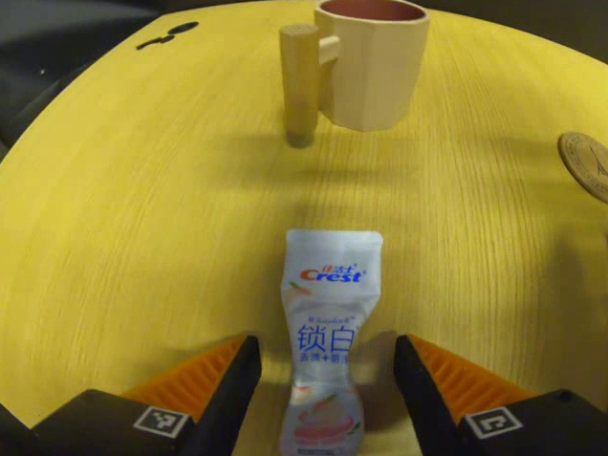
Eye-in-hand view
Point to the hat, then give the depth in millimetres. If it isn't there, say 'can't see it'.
can't see it

Compute the depth of the spot at (336, 212) in camera coordinates. Report lengths in millimetres.
189

Where along the depth axis is the beige cup, counting from the camera? Report lengths in millimetres. If it isn't there, say 'can't see it'.
157

How far does the camera sit from the spot at (276, 176)? Report lengths in millimetres.
207

i need the depth for the yellow desktop at (120, 199)
Report lengths in millimetres. If it isn't there, say 'can't see it'.
207

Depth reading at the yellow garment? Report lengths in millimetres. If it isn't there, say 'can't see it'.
can't see it

